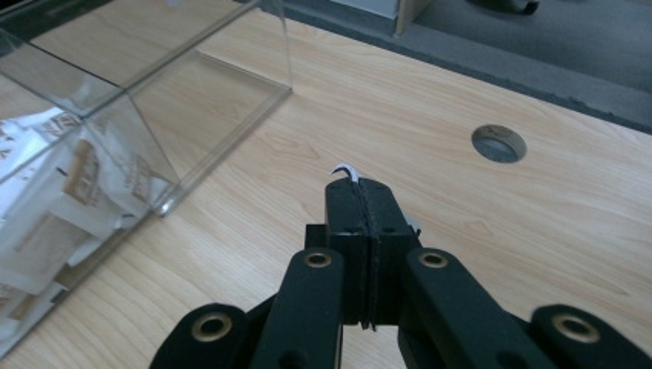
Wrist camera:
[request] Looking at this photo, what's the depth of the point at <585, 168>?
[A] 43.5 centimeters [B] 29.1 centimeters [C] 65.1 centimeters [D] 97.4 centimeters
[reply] B
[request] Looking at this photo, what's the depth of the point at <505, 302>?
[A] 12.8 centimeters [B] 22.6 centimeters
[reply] B
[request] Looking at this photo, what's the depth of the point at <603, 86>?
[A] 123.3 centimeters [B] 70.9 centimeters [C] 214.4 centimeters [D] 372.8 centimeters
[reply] A
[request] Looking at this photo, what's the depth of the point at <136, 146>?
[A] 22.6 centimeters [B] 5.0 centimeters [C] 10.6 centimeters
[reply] A
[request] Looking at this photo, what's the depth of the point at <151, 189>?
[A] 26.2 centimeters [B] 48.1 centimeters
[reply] A
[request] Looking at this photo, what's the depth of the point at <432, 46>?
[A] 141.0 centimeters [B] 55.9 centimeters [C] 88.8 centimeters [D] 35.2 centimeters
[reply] A
